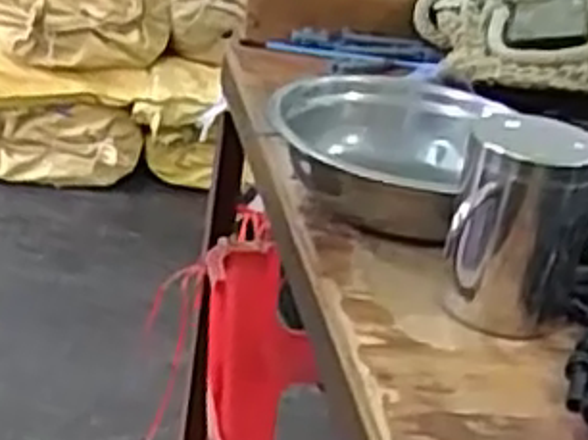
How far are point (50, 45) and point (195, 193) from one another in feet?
1.520

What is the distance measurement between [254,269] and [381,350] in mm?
539

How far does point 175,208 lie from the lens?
238.3 cm

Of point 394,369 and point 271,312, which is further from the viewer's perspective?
point 271,312

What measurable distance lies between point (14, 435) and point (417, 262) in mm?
1027

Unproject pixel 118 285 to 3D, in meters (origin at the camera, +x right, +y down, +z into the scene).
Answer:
(-0.325, 0.121, 2.009)

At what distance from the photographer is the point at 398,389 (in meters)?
0.612

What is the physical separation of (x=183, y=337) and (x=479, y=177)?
120.6cm

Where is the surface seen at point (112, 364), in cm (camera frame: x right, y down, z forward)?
(-29.8, 23.6, 178.5)

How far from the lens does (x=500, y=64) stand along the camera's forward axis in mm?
1004

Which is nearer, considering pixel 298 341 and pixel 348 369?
pixel 348 369

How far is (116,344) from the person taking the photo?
1847mm

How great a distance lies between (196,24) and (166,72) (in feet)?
0.415

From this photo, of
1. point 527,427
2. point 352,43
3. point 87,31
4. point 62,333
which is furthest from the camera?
point 87,31

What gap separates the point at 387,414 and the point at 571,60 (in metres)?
0.507

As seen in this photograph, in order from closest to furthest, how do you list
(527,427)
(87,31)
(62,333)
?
1. (527,427)
2. (62,333)
3. (87,31)

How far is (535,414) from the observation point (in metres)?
0.605

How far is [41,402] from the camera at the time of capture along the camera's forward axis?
170.5 centimetres

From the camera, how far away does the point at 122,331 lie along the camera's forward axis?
1.883 meters

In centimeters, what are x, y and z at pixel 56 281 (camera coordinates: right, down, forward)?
(-43.5, 11.3, 198.5)

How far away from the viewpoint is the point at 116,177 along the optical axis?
231.8 centimetres

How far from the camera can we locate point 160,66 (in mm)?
2265

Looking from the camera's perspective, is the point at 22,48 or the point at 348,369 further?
the point at 22,48
